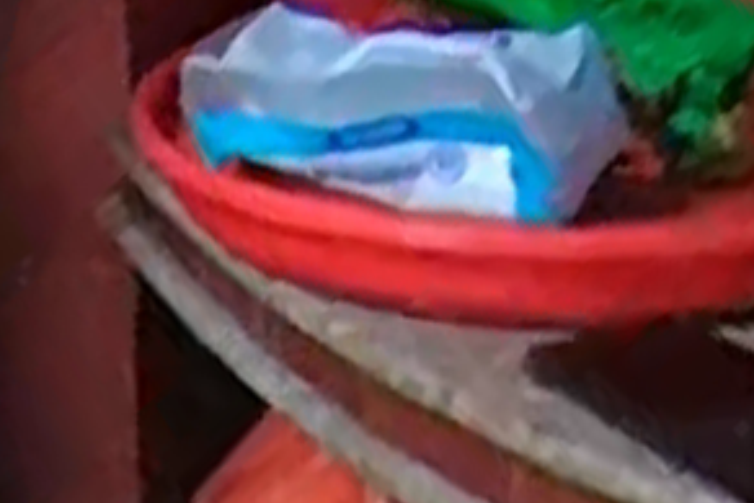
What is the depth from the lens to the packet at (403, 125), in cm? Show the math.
Opposite edges: (178, 95), (629, 131)
Actual size parallel to the image plane ≈ 17.0 cm
Size in the image = √((629 − 178)² + (131 − 95)²) = 452 px
Focal length ≈ 2030 px
Depth = focal length × actual size / size in the image = 2030 × 17.0 / 452 = 76.3 cm
